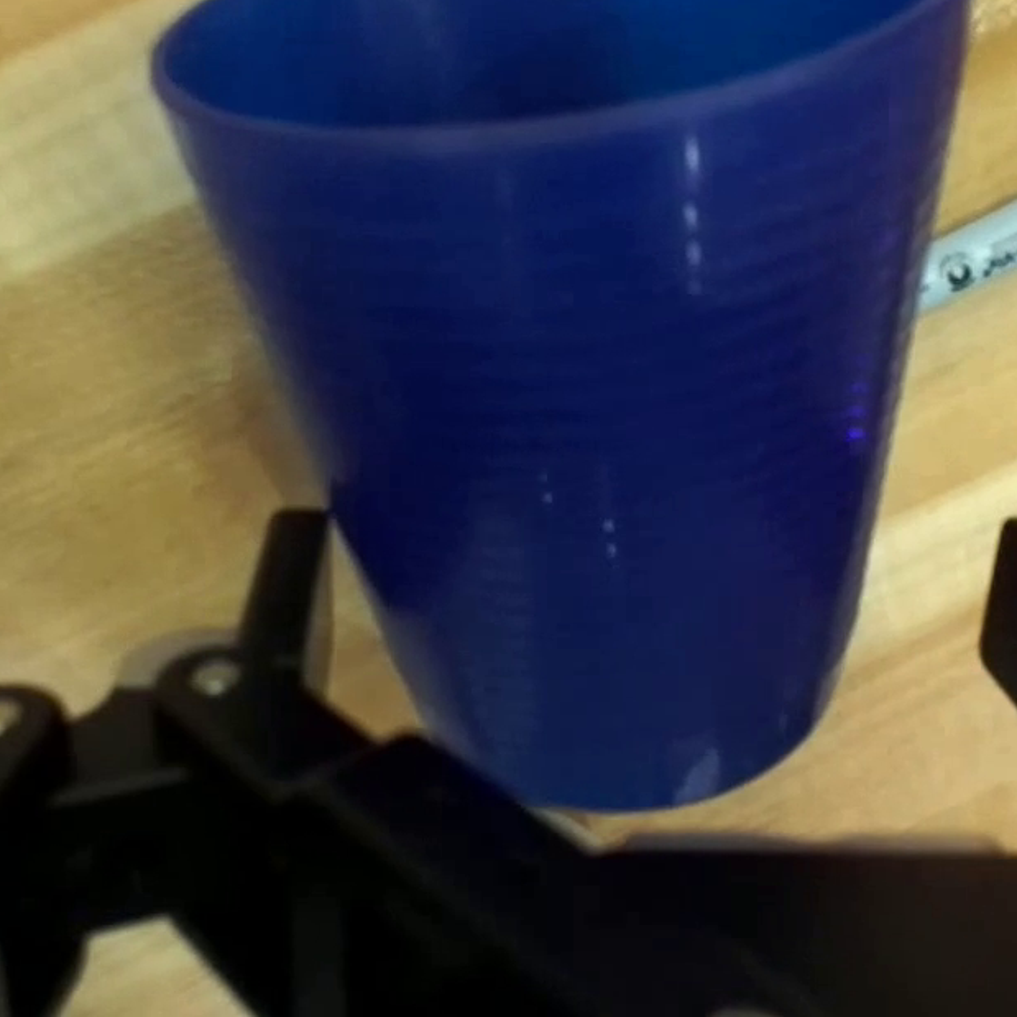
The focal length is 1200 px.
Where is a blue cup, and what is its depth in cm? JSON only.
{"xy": [607, 340], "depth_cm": 10.4}
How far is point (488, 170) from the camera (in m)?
0.094
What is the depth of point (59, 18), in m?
0.158
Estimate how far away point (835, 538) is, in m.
0.132
